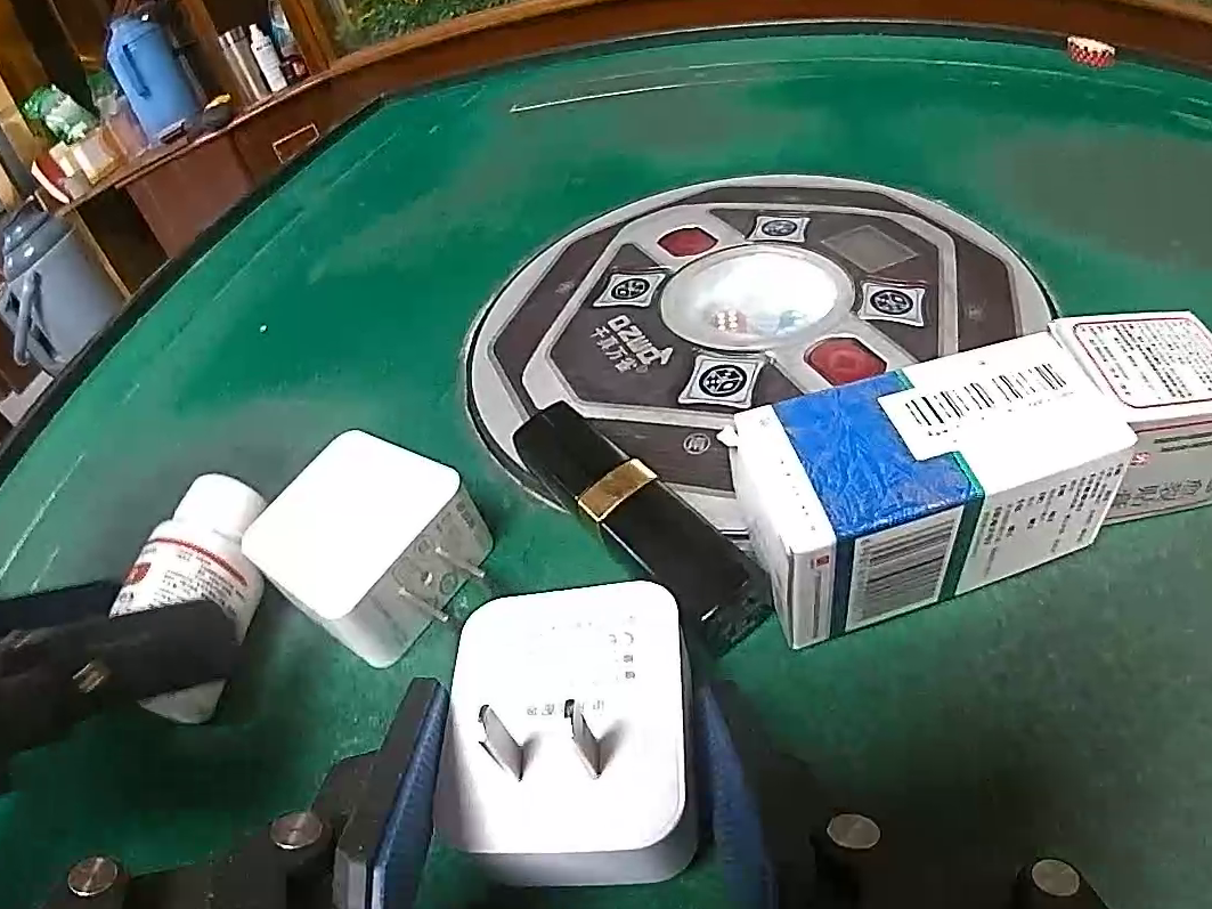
To grasp the black lipstick tube, the gripper must open about 0.016 m.
The camera sees the round control panel at a depth of 0.216 m.
Of the white charger and the white plug, the one in front from the camera's view is the white plug.
The distance of the white plug at pixel [574, 736] from the white charger at pixel [363, 542] is about 0.077 m.
Of the green desk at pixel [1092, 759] and the bottle, the one with the larger depth is the bottle.
